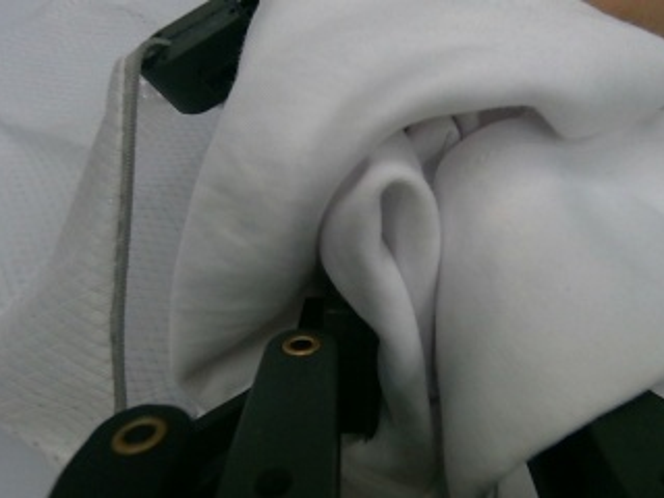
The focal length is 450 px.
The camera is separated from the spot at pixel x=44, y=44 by 344 millimeters.
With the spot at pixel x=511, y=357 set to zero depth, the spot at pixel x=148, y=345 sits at 164 millimeters.
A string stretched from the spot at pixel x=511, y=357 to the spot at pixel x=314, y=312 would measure 40 millimeters.
